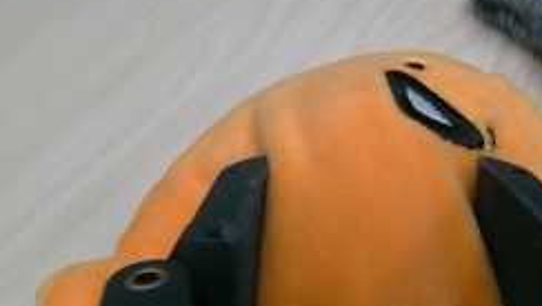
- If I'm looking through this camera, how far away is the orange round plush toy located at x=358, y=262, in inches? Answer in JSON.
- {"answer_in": 3.1}
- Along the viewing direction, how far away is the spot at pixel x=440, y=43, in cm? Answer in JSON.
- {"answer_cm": 26.3}
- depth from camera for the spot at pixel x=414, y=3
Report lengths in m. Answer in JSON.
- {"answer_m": 0.288}
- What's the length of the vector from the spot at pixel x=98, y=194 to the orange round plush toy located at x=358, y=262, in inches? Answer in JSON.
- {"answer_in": 7.8}
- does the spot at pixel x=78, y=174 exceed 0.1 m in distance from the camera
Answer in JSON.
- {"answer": true}
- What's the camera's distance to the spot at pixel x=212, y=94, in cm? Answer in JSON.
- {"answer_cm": 27.7}
